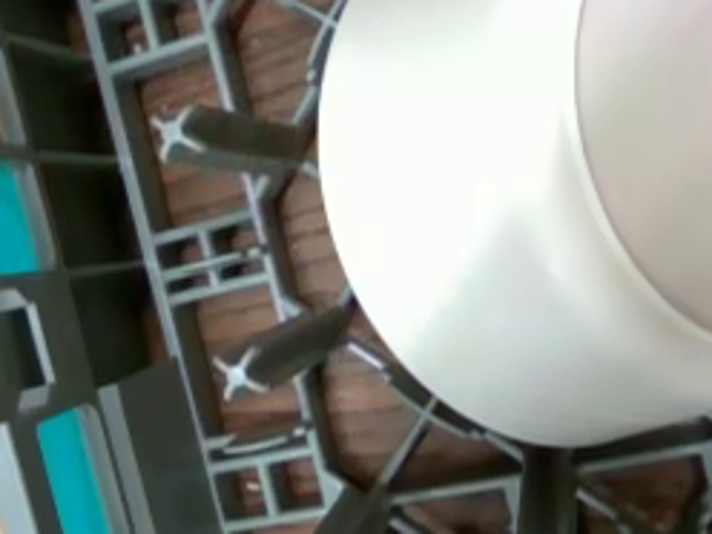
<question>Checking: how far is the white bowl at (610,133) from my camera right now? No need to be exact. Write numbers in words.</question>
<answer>Six inches.</answer>
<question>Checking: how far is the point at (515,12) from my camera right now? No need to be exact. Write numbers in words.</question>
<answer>Six inches.</answer>
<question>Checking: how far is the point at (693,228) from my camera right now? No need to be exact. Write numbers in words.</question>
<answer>Six inches.</answer>
